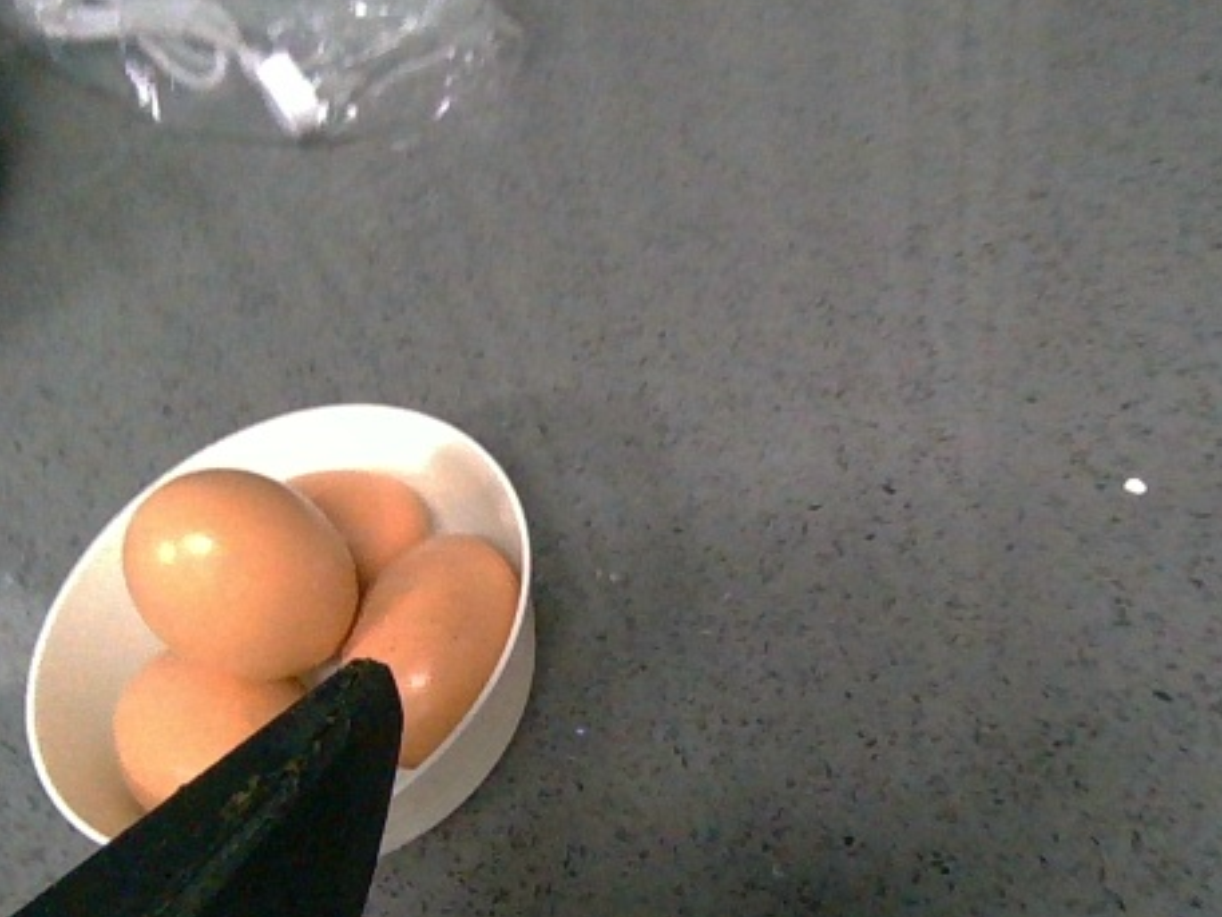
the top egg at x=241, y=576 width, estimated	47 millimeters
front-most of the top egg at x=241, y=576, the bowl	The top egg
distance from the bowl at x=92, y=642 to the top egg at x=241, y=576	65 millimeters
